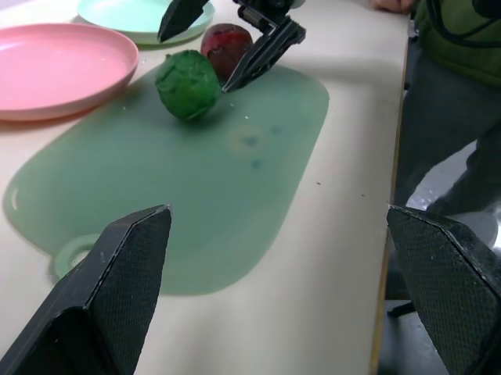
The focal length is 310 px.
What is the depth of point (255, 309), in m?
0.177
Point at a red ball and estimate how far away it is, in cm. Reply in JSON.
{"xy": [227, 42], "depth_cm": 31.1}
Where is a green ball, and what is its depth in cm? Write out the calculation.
Position in the image: (186, 82)
Edge pixels: (173, 54), (201, 115)
Size in pixels = √((201 - 173)² + (115 - 54)²) = 67 px
Actual size ≈ 5.4 cm
Depth = focal length · actual size / size in pixels = 310 · 5.4 / 67 = 25.0 cm
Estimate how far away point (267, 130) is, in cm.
29.3
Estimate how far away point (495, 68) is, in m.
0.512
